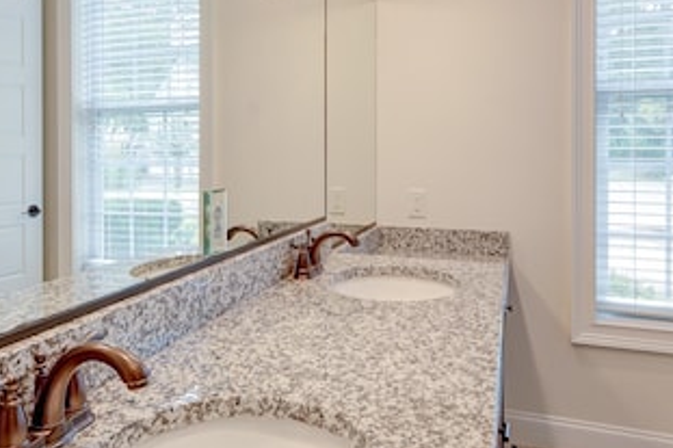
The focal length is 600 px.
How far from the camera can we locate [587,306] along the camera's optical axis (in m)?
2.50

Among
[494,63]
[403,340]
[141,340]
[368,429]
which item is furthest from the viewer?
[494,63]

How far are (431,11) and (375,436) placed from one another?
2034mm

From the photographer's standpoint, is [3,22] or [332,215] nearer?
[3,22]

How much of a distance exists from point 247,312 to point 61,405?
0.71 m

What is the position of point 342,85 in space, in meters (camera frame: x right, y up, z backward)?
(0.02, 0.55, -2.33)

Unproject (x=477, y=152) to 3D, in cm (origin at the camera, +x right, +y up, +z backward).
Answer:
(57, 31, -253)

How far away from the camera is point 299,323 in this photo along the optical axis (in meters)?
1.43

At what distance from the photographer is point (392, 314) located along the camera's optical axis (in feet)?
5.06

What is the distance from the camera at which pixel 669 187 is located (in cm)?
238

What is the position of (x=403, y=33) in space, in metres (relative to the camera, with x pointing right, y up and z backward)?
(0.28, 0.83, -2.55)

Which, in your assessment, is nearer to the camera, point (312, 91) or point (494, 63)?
point (312, 91)

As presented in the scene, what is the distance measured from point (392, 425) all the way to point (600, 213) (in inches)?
72.3

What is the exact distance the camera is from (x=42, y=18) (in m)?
0.99

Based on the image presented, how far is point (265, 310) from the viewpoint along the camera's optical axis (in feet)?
5.04

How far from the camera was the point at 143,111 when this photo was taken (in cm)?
125

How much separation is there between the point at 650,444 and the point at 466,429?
6.34 feet

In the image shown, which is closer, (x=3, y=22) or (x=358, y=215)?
(x=3, y=22)

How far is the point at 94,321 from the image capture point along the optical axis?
98cm

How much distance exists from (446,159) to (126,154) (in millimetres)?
1641

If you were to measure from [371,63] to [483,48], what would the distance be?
1.54 ft

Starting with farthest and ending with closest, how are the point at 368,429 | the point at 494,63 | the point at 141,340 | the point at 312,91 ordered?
the point at 494,63
the point at 312,91
the point at 141,340
the point at 368,429

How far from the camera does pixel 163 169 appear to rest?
1.34m
